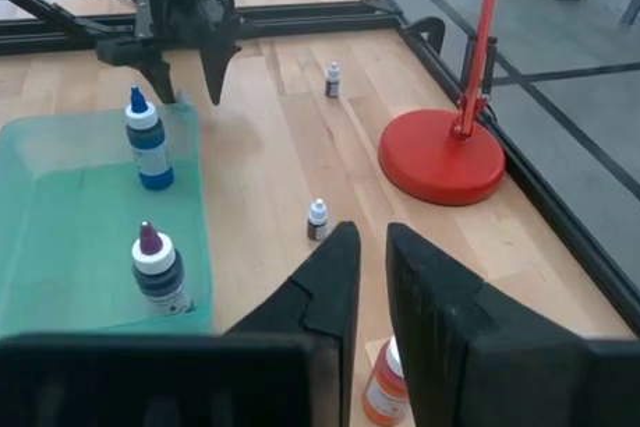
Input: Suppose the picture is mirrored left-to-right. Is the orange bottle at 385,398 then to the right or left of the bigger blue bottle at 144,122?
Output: left
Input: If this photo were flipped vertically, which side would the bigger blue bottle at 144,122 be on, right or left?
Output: left
